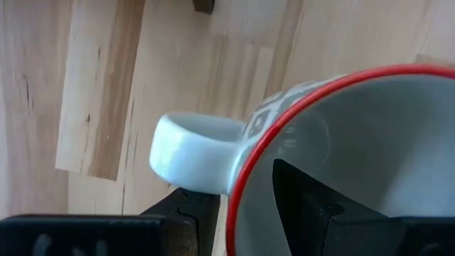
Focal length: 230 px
wrist frame vert delta from the tool axis to the white handle near x=196, y=142 (millimeters; use signs: + is down): -30
the white handle near x=196, y=142 lateral offset from the fingertips (millimeters; use signs: + is right): -19
